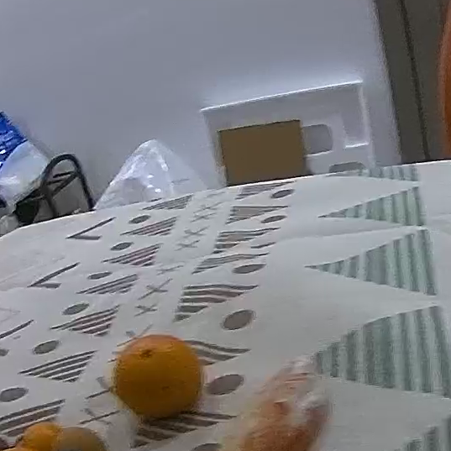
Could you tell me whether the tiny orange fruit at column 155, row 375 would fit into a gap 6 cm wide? yes
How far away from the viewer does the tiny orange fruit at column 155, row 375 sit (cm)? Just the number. 28
